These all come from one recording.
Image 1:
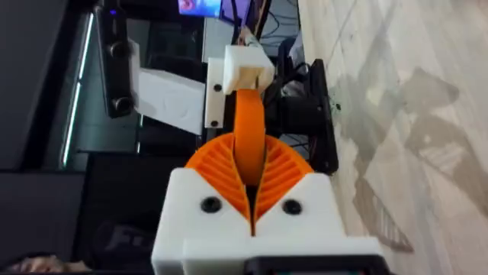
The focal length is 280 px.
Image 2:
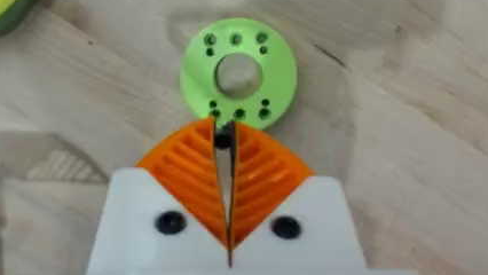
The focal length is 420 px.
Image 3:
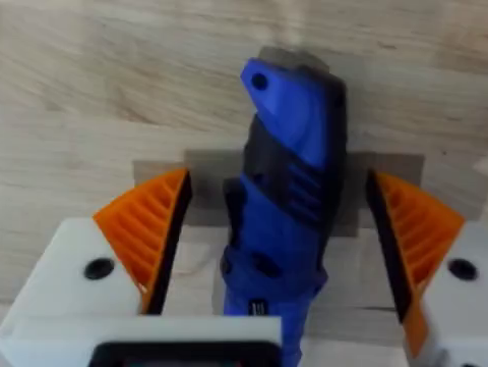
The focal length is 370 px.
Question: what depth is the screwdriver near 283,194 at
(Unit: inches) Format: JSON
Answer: {"estimate_in": 6.5}

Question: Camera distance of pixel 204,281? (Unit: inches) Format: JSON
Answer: {"estimate_in": 9.3}

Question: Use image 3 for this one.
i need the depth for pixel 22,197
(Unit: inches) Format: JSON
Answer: {"estimate_in": 8.8}

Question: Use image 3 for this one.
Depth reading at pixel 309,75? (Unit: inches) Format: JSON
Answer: {"estimate_in": 6.9}

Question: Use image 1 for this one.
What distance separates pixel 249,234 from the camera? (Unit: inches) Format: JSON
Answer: {"estimate_in": 5.0}

